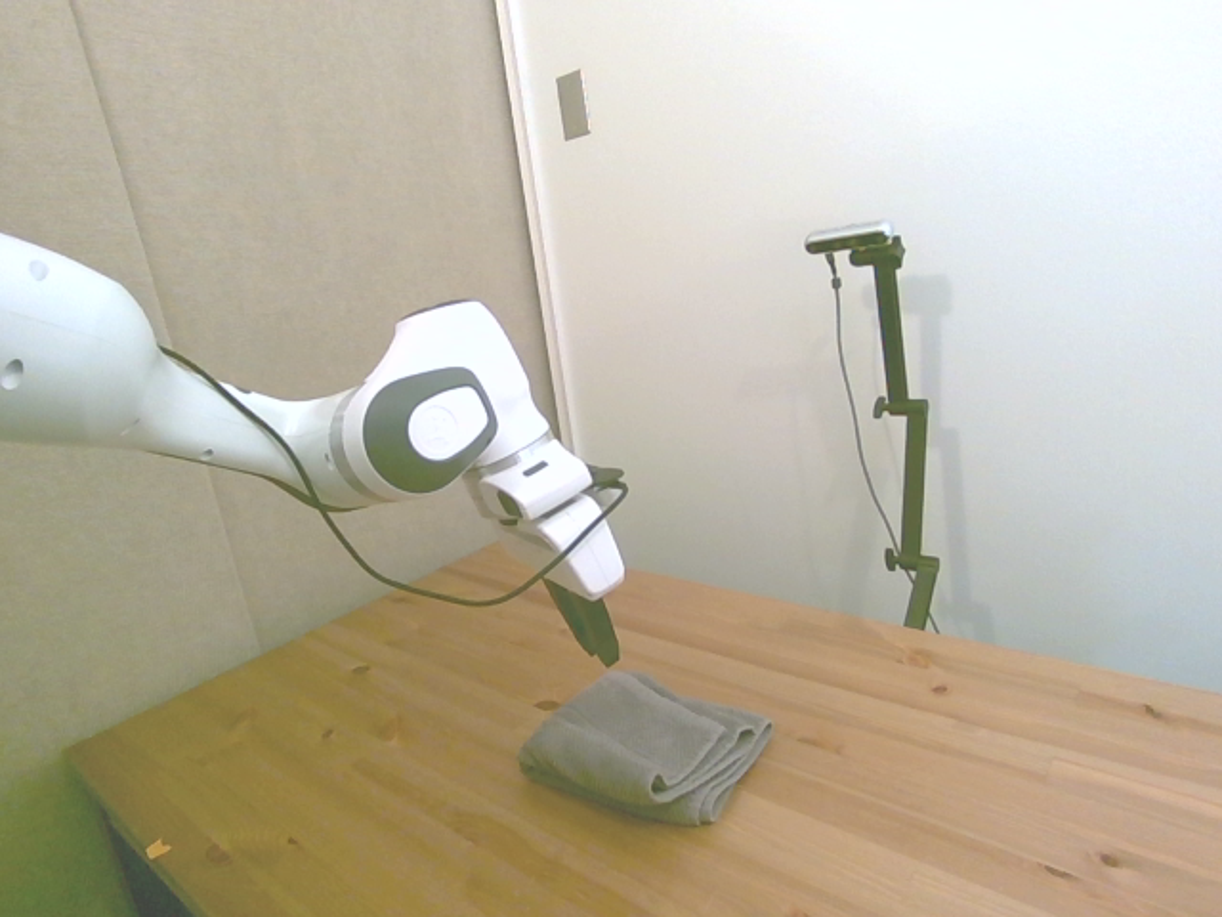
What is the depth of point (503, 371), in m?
0.608
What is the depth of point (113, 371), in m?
0.411
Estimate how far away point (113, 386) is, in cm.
41.4
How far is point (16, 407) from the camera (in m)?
0.386
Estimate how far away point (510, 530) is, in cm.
71.1
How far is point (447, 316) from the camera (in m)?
0.587
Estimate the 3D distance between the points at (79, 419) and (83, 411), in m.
0.006
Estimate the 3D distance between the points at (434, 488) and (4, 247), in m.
0.279
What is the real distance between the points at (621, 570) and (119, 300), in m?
0.378
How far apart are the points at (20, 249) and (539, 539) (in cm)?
39.9
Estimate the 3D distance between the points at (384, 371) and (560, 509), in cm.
16.8
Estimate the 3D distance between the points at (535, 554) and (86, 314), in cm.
38.4
